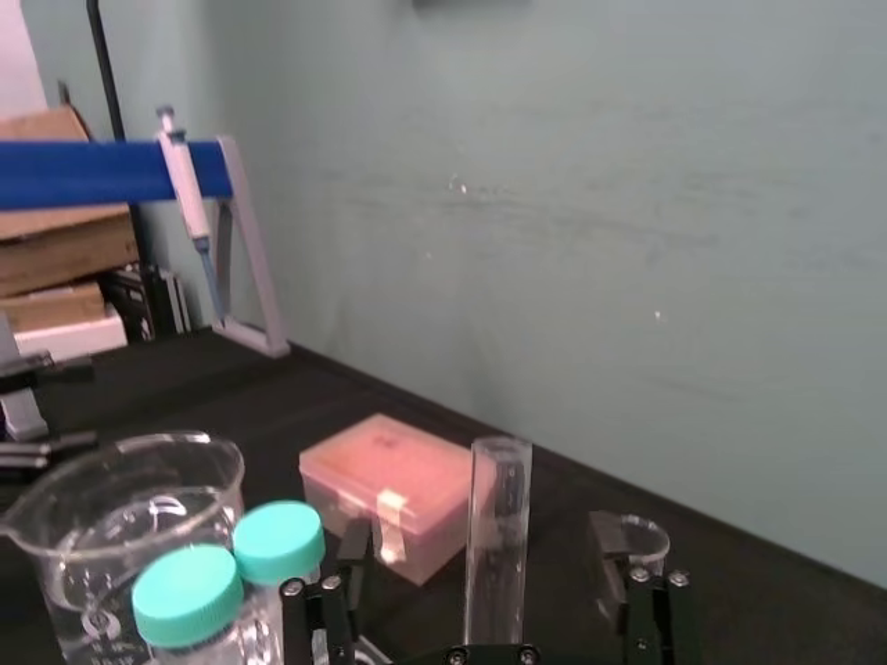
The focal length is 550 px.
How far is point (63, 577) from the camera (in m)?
0.21
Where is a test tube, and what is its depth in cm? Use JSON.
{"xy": [501, 457], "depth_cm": 15.5}
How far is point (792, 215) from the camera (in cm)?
56.0
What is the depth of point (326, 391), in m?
0.62
